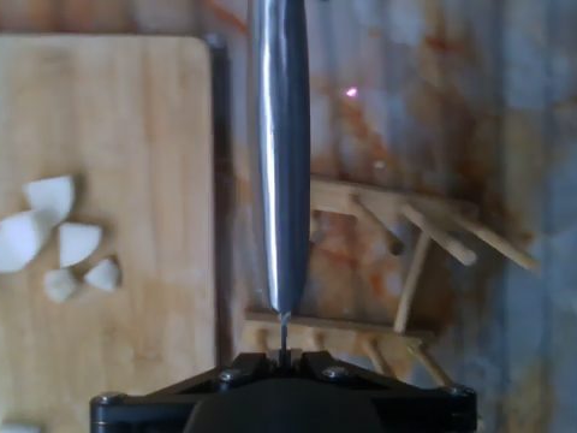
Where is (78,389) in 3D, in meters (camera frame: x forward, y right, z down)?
(0.380, -0.145, 0.119)

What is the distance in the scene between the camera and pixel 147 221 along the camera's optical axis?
35.5 cm

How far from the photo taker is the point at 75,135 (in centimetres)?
33.1

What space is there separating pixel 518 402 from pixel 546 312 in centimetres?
9.1

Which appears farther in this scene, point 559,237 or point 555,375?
point 555,375

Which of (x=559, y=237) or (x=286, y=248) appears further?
(x=559, y=237)

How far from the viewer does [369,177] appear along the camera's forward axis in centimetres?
39.3

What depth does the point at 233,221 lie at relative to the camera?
0.385 meters

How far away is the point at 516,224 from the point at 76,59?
0.339 m

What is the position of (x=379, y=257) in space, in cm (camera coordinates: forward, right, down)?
(41.6, 7.0, 3.2)

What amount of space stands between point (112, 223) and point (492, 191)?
278mm

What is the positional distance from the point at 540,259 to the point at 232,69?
0.291 m

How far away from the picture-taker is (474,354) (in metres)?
0.464

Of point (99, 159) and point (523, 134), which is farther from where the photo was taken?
point (523, 134)

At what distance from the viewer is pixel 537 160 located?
415 millimetres

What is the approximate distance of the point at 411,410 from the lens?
0.119 metres

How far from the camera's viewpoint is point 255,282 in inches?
15.87
